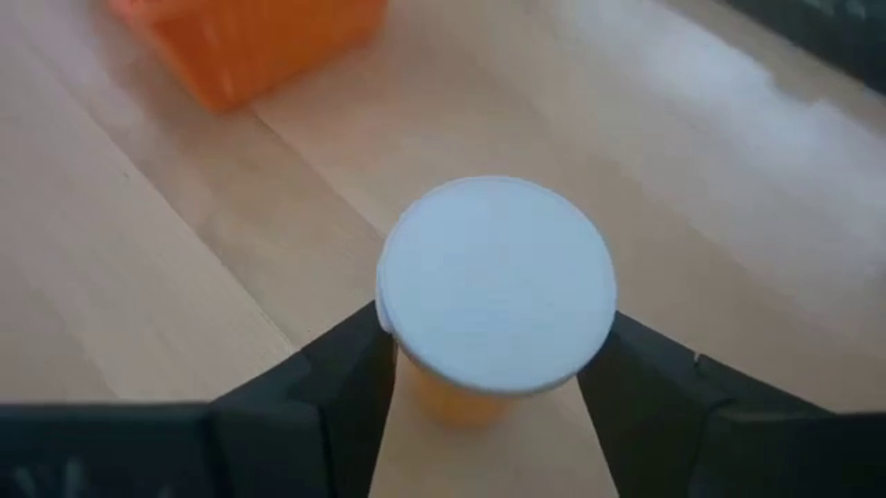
1. Does the bottle measure wider than 2cm across?
Yes
